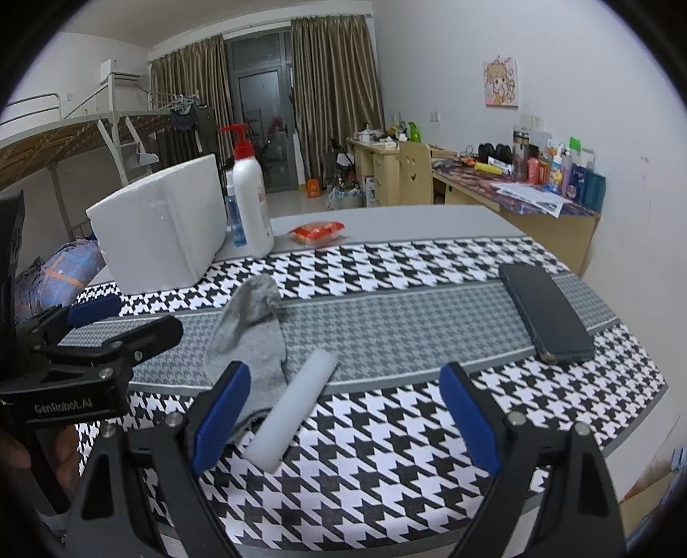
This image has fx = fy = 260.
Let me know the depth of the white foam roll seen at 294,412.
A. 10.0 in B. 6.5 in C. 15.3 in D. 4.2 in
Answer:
B. 6.5 in
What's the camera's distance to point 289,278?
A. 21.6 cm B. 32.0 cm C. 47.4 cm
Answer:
B. 32.0 cm
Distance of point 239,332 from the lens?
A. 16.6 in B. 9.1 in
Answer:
B. 9.1 in
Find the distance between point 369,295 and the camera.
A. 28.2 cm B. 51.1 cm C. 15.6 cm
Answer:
A. 28.2 cm
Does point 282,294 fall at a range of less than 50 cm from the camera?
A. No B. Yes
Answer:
B. Yes
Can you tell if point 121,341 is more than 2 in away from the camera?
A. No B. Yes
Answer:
B. Yes
